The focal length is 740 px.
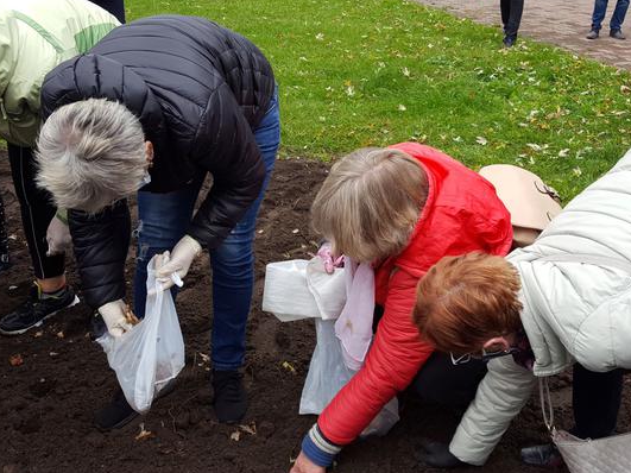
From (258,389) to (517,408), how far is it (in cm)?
108

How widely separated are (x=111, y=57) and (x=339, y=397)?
47.1 inches

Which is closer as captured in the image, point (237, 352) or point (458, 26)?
point (237, 352)

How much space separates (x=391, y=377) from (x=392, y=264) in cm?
34

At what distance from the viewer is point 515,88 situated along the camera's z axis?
19.4 feet

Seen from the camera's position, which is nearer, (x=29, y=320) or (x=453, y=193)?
(x=453, y=193)

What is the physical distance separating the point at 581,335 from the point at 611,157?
3286 mm

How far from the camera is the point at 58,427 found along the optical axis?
273cm

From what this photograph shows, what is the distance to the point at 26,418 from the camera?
2776 millimetres

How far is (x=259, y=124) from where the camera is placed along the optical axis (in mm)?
2457

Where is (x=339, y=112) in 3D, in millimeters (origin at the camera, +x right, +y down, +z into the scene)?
(179, -929, 5529)

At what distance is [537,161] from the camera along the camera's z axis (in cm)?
459

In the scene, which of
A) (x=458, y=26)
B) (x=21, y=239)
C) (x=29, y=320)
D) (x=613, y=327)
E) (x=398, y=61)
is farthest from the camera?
(x=458, y=26)

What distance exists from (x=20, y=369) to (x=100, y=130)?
1.63 meters

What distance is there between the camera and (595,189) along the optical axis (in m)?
2.00

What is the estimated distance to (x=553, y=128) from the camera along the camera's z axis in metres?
5.12

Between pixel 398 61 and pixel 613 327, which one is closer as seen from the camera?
pixel 613 327

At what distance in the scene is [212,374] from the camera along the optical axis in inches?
113

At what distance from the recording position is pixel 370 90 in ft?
19.5

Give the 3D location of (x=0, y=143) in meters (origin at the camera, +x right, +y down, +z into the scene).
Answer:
(-2.13, -0.63, 5.09)

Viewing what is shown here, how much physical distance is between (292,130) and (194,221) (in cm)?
306

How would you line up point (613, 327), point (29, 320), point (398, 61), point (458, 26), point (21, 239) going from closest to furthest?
point (613, 327)
point (29, 320)
point (21, 239)
point (398, 61)
point (458, 26)

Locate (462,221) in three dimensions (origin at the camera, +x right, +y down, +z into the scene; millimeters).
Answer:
(414, -42, 2054)
